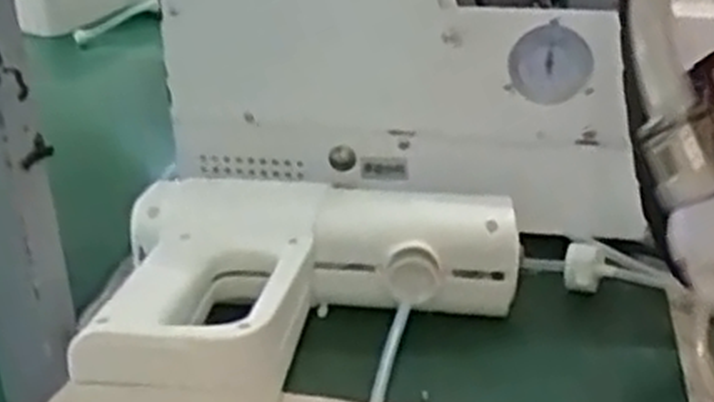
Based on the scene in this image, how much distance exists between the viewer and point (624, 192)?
567 mm

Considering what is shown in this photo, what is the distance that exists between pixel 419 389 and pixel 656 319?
15.1 centimetres

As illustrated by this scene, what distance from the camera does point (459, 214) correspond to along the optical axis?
0.51 m

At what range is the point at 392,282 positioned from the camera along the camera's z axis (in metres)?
0.51

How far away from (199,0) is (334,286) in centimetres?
17.8

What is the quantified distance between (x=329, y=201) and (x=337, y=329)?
70 mm

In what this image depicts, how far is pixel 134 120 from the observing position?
4.103ft

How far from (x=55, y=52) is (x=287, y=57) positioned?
573 millimetres

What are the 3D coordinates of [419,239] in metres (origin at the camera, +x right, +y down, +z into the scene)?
(0.033, 0.020, 0.501)

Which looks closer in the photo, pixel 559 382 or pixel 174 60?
pixel 559 382

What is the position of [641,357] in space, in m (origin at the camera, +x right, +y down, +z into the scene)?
(0.145, 0.080, 0.491)

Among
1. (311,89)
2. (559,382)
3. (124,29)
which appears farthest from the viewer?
(124,29)

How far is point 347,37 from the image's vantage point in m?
0.56

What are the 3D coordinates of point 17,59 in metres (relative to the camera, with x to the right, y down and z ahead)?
(-0.364, -0.152, 1.024)

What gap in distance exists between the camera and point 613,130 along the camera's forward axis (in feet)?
1.80

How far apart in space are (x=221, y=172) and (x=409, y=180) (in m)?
0.12

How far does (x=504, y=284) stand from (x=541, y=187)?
0.290 ft

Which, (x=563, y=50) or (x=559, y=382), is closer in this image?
(x=559, y=382)

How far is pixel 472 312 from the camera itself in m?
0.52

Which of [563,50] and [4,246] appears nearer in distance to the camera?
[4,246]

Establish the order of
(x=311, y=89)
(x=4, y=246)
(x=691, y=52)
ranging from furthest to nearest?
(x=311, y=89), (x=691, y=52), (x=4, y=246)

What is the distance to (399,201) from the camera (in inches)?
20.51

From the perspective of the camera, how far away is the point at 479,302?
1.692 feet
